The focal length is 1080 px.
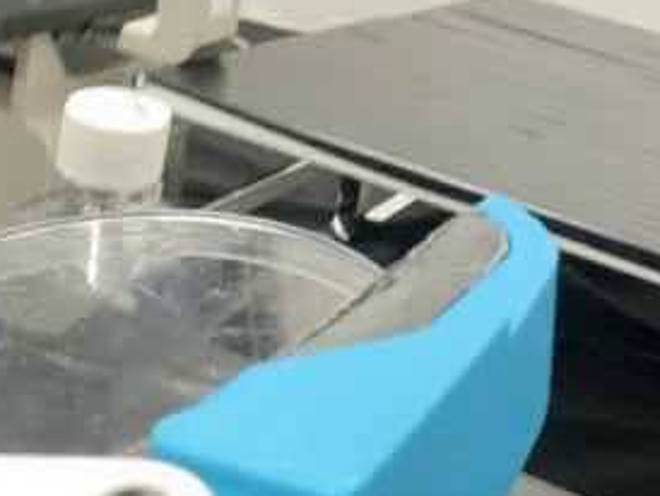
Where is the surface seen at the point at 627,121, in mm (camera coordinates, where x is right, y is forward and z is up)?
(170, 604, 71)

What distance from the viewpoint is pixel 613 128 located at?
579mm

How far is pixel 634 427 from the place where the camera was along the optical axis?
641 millimetres

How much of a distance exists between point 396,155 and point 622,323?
0.34m

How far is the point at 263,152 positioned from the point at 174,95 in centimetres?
21.4

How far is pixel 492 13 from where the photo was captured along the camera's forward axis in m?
0.86

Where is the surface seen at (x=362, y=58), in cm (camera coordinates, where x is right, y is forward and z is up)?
(1.8, 62.5, 10.9)

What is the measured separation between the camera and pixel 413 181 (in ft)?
1.50

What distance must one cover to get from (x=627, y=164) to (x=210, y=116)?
202mm

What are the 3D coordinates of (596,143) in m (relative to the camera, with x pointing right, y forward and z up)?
(0.136, 0.546, 0.053)

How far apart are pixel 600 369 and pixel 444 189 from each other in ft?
0.97

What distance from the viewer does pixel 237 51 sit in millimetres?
590

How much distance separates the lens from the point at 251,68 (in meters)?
0.56

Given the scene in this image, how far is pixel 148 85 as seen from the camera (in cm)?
51.7

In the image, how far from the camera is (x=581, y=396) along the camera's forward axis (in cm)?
67.0

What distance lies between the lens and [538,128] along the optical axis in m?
0.55

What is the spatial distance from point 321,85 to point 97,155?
162mm
